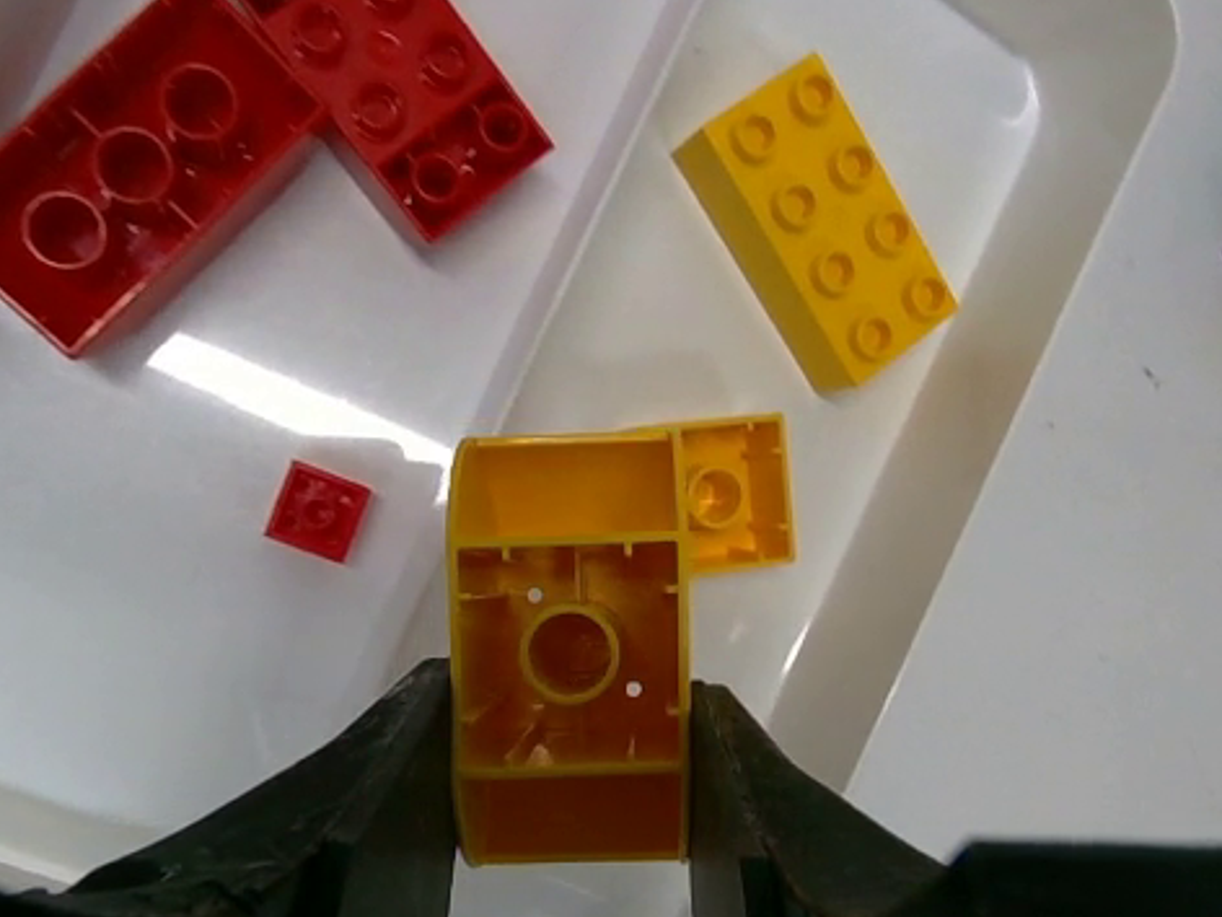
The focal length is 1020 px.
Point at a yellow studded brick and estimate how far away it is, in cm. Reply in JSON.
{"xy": [819, 218], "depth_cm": 21.3}
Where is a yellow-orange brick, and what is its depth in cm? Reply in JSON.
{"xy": [568, 648], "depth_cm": 13.9}
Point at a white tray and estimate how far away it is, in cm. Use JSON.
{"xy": [50, 638], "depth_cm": 19.5}
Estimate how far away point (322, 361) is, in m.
0.204
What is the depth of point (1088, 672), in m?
0.271
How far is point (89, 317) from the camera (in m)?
0.173
